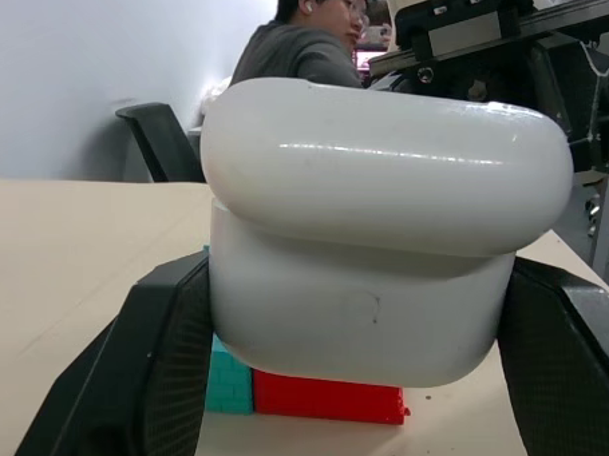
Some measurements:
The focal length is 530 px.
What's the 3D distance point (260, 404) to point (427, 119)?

approximately 22.3 cm

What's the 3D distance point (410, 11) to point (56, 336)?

approximately 32.0 cm

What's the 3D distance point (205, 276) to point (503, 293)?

approximately 5.0 cm

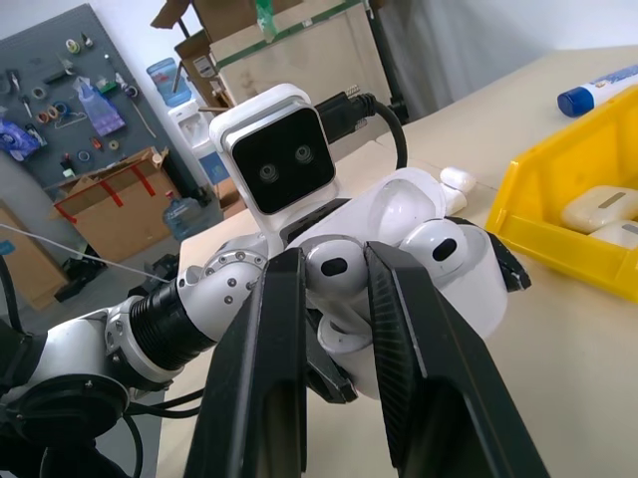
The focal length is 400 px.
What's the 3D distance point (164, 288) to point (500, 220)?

approximately 25.5 cm

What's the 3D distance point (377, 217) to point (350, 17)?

approximately 101.3 cm

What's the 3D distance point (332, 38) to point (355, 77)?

approximately 11.1 cm

